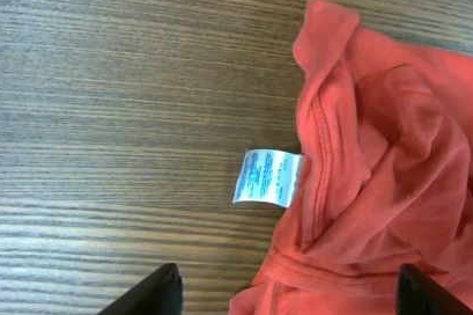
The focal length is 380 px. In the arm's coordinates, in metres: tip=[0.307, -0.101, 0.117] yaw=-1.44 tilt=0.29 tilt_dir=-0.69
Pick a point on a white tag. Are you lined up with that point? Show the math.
White tag: at (272, 167)
Spot straight below the gripper: (242, 151)
Error right in the picture ≈ 0.016 m
Error up in the picture ≈ -0.009 m
Picture right, in the arm's axes = (cos(yaw), sin(yaw)) = (cos(-1.44), sin(-1.44)) = (0.130, -0.991)
Picture up, in the arm's axes = (-sin(yaw), cos(yaw)) = (0.991, 0.130)
Move = error right * picture right + error up * picture up = 0.016 * (0.130, -0.991) + (-0.009) * (0.991, 0.130) = (-0.007, -0.017) m
Goal = tip + move = (0.307, -0.101) + (-0.007, -0.017) = (0.300, -0.118) m
Distance to move = sqrt((-0.007)^2 + (-0.017)^2) = 0.018 m
Lined up (within 0.02 m)? 0.018 < 0.02, so yes
